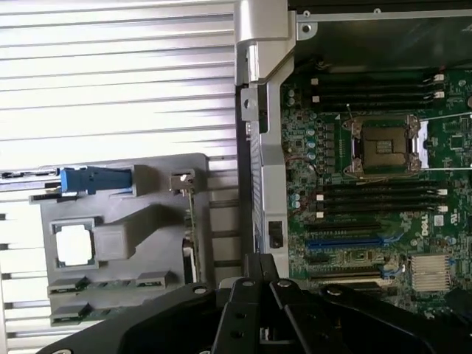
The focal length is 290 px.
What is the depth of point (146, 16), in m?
0.365
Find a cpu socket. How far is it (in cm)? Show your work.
Location: (386, 144)
Edges: (351, 148), (422, 145)
Size in pixels = sqrt((422 - 351)**2 + (148 - 145)**2) = 71 px
Actual size ~ 8.6 cm
Distance = focal length * actual size / size in pixels = 290 * 8.6 / 71 = 35.1 cm
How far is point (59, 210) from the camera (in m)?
0.365
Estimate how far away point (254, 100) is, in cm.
21.9
